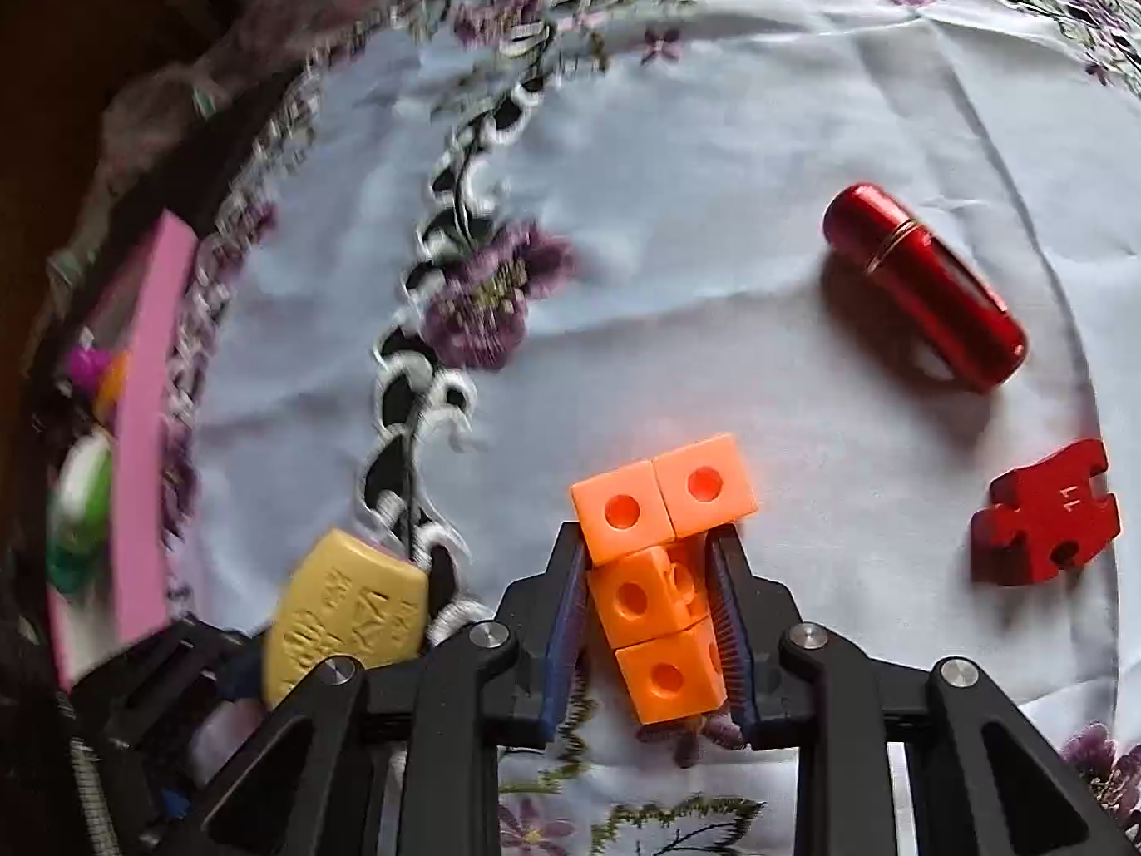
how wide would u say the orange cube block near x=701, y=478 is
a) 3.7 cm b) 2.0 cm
b)
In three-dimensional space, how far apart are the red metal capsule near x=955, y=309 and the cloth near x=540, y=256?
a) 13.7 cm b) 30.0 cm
a)
